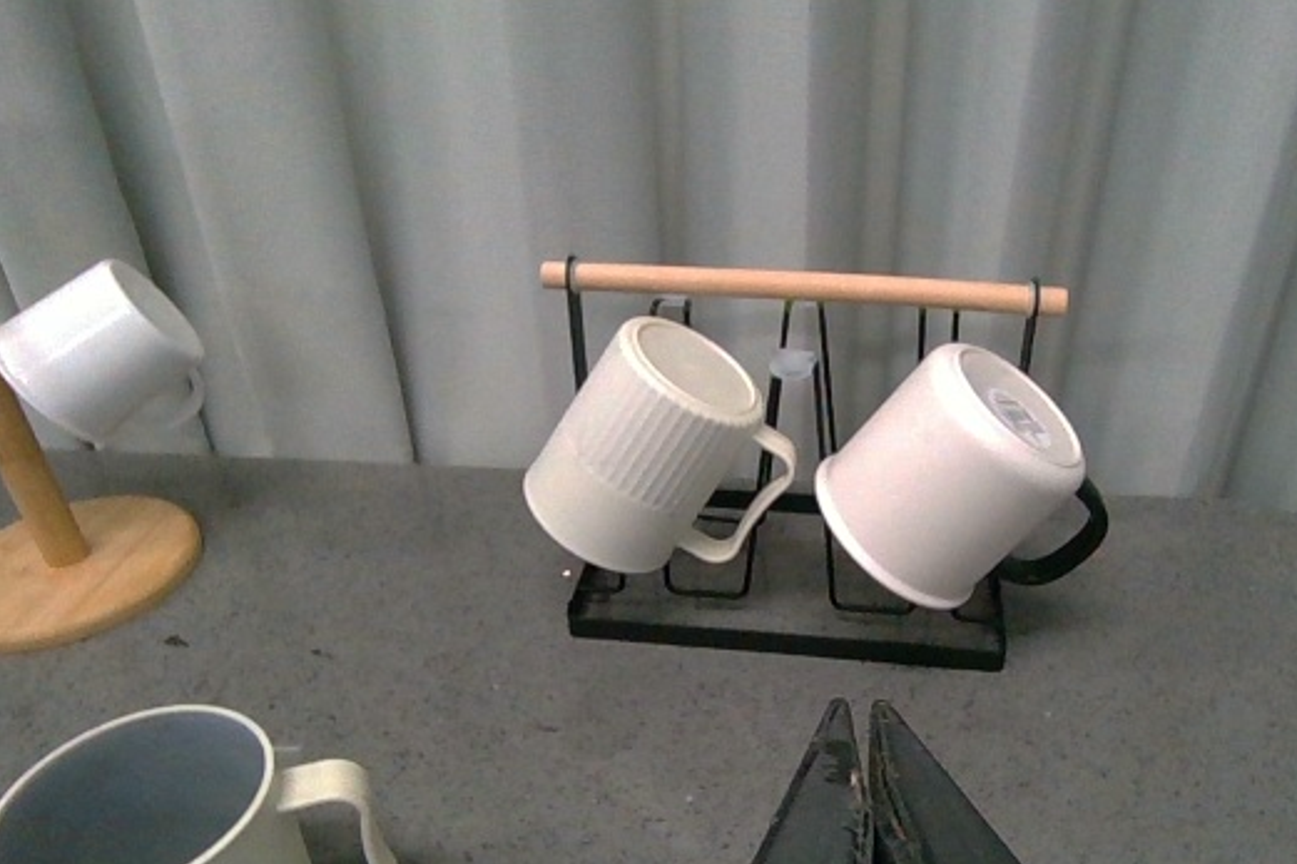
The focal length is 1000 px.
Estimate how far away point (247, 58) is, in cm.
51.0
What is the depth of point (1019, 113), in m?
0.524
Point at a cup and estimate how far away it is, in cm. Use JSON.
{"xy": [145, 857], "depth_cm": 33.7}
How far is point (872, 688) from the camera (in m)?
0.486
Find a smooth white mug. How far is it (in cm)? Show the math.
Position in the image: (100, 347)
Edge pixels: (33, 405), (183, 317)
Apparent size = sqrt((183 - 33)^2 + (405 - 317)^2) = 174 px
Real size: about 8.3 cm
Depth = focal length * real size / apparent size = 1000 * 8.3 / 174 = 47.7 cm
